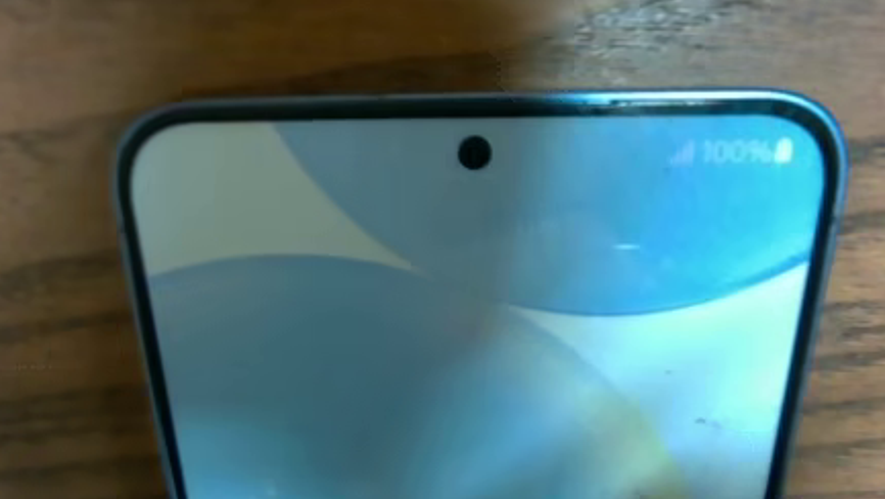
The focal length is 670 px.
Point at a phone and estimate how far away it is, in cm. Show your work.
Pixel: (477, 291)
Edges: (153, 407), (799, 396)
Size in the image = sqrt((799 - 153)^2 + (407 - 396)^2) = 646 px
Real size: about 7.6 cm
Depth = focal length * real size / size in the image = 670 * 7.6 / 646 = 7.9 cm
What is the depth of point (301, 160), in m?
0.07
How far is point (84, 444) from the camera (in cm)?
9.0
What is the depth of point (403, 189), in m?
0.07
